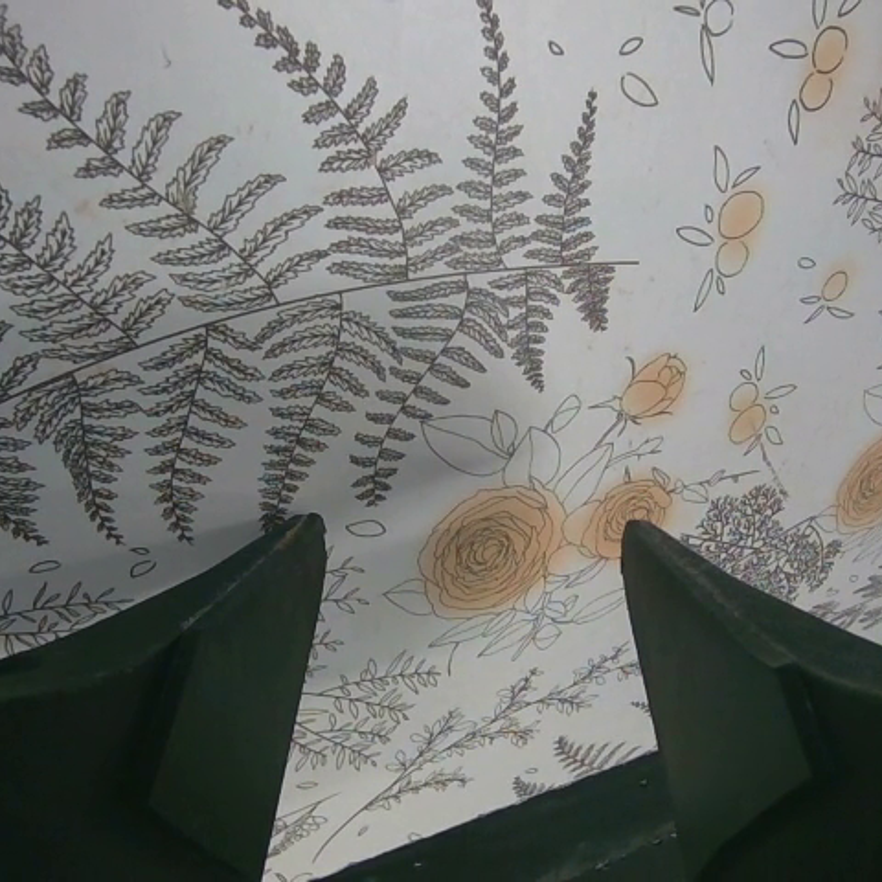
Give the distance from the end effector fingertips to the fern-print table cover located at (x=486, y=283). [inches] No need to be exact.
About 2 in.
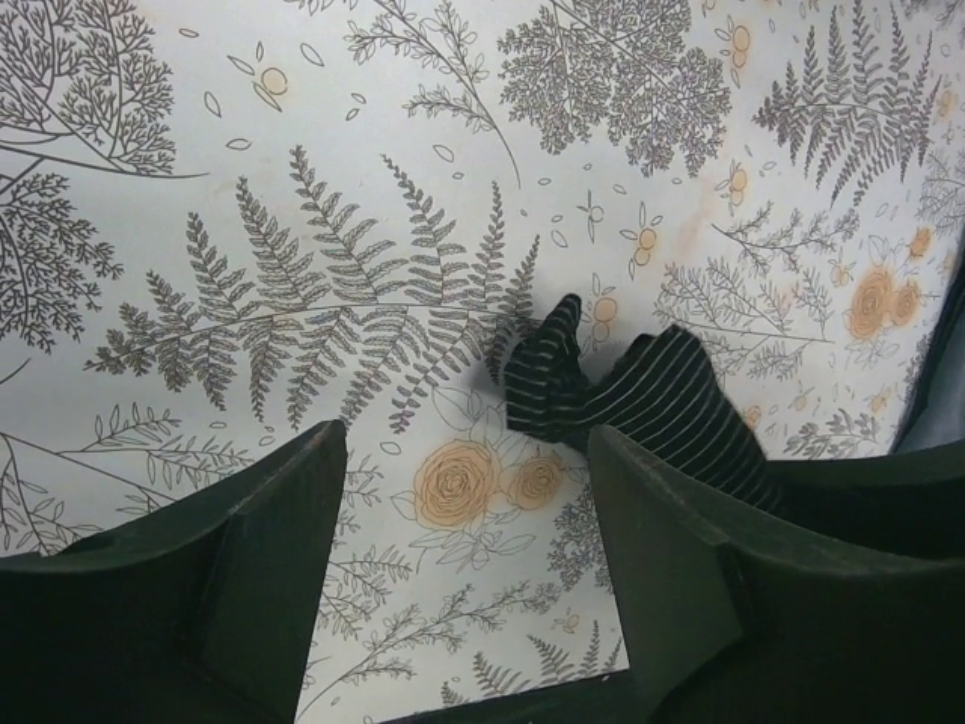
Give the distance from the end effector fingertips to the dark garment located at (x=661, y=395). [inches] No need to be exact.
About 4 in.
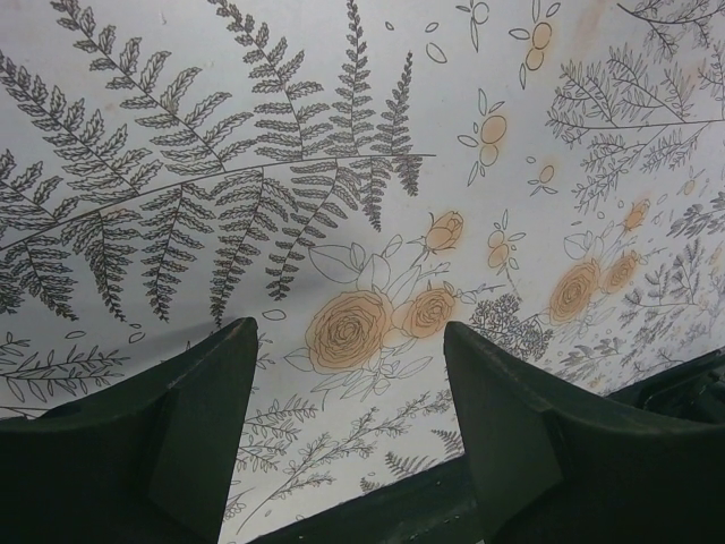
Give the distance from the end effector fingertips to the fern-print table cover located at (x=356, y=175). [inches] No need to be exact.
About 2 in.
